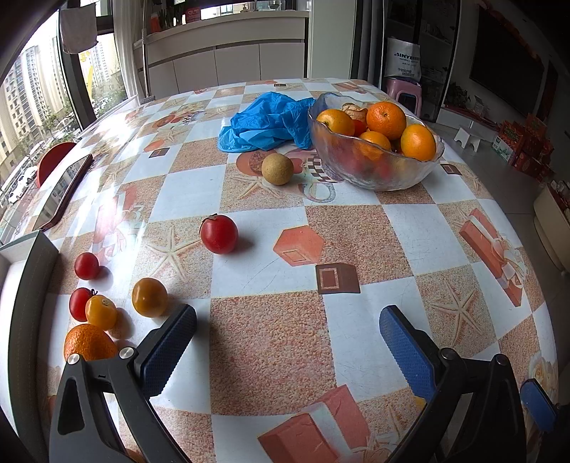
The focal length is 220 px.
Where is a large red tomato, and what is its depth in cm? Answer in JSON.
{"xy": [218, 233], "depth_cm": 12.7}
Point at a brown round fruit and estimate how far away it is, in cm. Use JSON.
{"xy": [277, 169], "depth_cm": 16.2}
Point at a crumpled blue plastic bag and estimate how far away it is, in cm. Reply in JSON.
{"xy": [267, 123], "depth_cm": 19.7}
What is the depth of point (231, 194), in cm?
17.0
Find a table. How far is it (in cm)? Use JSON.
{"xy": [356, 342], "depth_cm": 10.5}
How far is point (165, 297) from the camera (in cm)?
11.0
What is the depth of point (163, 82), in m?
1.004
